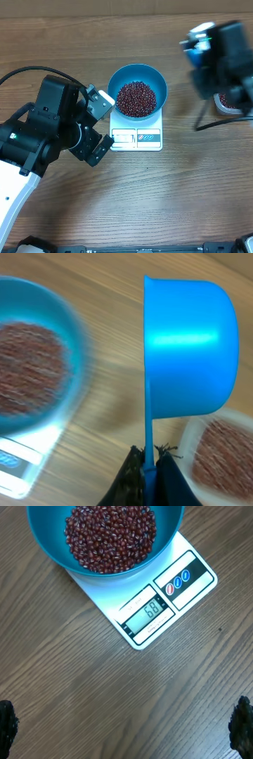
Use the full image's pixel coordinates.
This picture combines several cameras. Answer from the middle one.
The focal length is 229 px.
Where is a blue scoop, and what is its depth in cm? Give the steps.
Position in the image: (190, 344)
Edges: (144, 373), (236, 372)
Span in the image = sqrt((236 - 144)**2 + (373 - 372)**2) = 92 px
True span ~ 4.2 cm
Distance = focal length * true span / span in the image = 229 * 4.2 / 92 = 10.5 cm
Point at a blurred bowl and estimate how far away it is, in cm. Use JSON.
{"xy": [10, 301], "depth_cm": 26.3}
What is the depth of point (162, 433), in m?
0.35
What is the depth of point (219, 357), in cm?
9.9
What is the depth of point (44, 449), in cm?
29.0
